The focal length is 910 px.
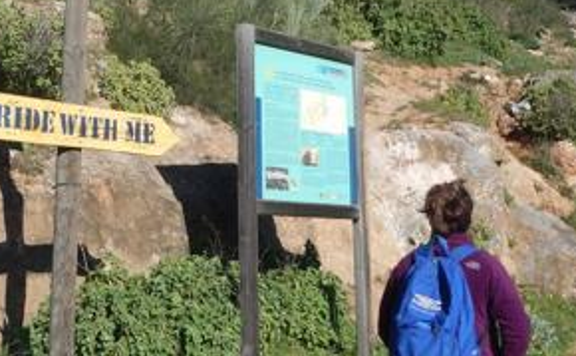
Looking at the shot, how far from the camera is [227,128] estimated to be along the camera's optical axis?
854 centimetres

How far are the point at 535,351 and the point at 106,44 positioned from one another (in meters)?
4.90

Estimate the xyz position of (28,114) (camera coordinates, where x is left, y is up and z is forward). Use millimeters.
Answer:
(1203, 300, 4353)

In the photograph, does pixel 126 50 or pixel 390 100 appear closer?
pixel 126 50

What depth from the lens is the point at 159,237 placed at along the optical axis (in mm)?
6602

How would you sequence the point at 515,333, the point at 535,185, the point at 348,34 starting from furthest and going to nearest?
the point at 348,34 > the point at 535,185 > the point at 515,333

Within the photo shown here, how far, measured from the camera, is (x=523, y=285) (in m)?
9.42

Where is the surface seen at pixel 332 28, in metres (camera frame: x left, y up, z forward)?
(-0.64, 2.13, 12.90)

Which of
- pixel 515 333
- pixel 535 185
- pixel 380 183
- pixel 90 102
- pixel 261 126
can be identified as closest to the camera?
pixel 515 333

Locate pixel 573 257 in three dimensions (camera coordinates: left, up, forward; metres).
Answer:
(-3.16, -0.88, 9.90)

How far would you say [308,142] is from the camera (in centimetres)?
642

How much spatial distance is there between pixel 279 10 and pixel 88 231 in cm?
515

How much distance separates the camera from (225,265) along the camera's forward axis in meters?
6.55

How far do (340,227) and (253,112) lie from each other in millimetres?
2488

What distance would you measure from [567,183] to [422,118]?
2340 mm

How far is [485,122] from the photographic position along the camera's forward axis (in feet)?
40.0

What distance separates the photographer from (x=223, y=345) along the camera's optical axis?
5.62 m

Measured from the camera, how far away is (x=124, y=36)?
8.92 meters

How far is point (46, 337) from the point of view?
207 inches

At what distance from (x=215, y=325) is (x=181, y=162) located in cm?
216

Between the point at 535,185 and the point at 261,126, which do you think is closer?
the point at 261,126

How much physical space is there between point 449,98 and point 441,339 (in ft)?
29.8

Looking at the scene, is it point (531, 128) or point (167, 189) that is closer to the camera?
point (167, 189)
